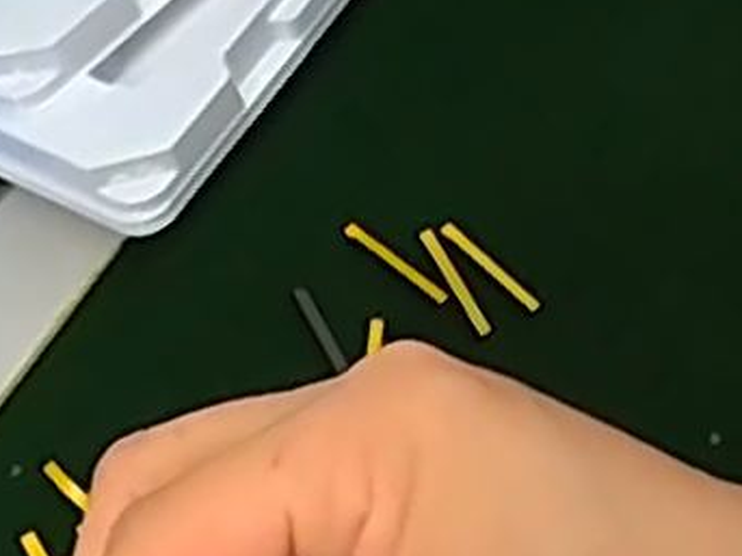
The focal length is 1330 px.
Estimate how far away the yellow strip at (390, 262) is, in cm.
33.8
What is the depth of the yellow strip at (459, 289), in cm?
33.3
